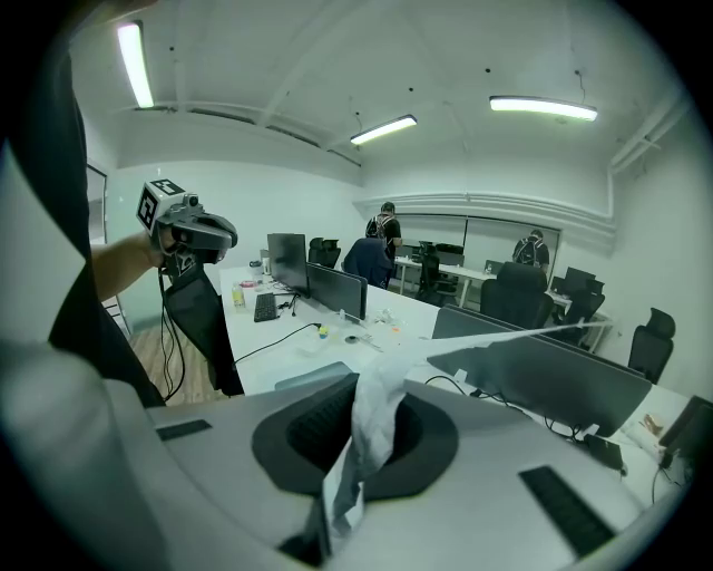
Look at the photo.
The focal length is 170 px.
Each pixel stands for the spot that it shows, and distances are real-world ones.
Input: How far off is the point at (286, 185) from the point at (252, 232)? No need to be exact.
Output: 4 feet
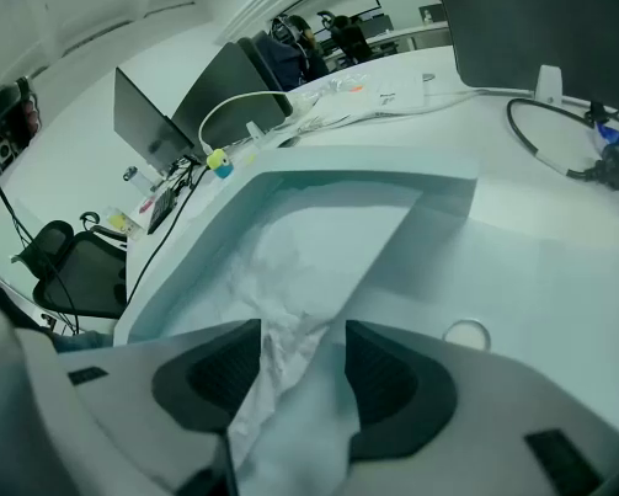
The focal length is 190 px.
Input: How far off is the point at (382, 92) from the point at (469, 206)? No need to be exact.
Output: 1 foot
